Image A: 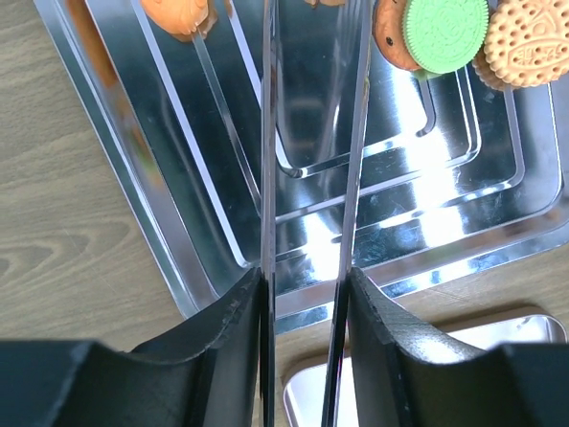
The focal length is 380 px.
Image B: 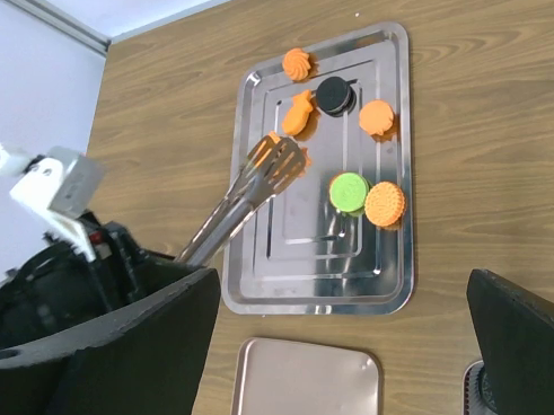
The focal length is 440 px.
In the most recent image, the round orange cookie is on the right.
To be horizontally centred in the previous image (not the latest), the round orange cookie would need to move right.
